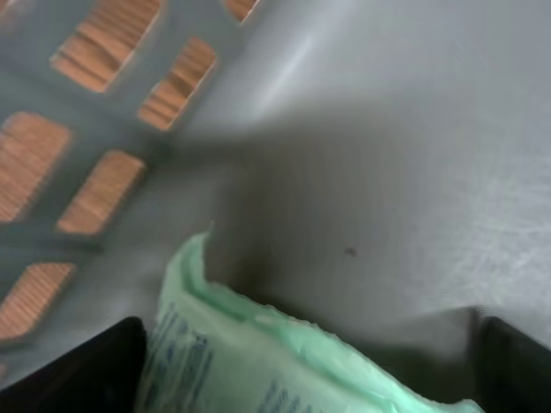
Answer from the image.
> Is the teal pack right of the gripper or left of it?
Left
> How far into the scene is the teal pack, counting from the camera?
Around 0.08 metres
